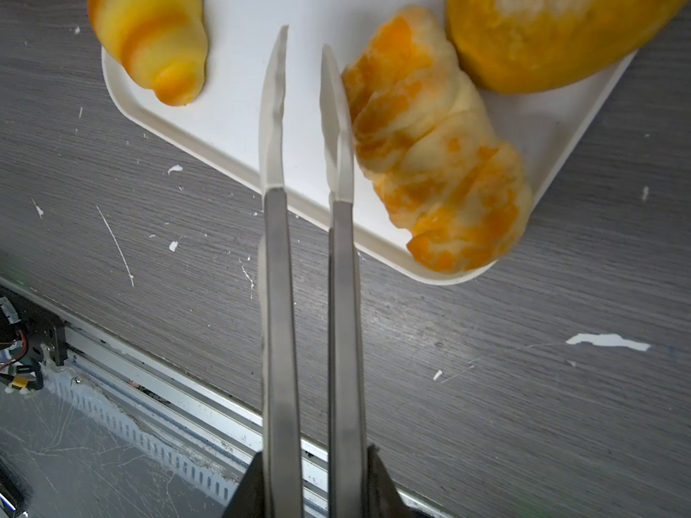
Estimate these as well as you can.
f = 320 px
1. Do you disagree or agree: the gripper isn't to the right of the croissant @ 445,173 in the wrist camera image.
Agree
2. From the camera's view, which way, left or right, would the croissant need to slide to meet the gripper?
Left
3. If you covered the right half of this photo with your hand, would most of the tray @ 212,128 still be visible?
Yes
